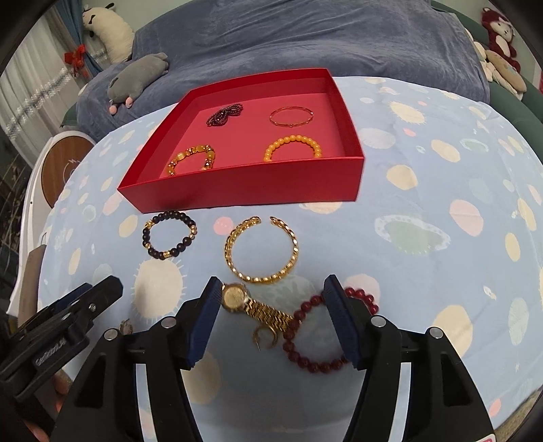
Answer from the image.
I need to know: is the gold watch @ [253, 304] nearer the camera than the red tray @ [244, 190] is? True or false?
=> True
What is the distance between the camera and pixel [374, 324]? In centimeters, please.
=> About 7cm
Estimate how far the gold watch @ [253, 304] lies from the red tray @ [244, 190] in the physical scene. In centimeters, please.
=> About 9cm
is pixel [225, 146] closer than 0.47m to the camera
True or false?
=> True
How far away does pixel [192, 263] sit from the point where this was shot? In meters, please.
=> About 0.17m
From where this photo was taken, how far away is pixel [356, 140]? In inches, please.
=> About 6in
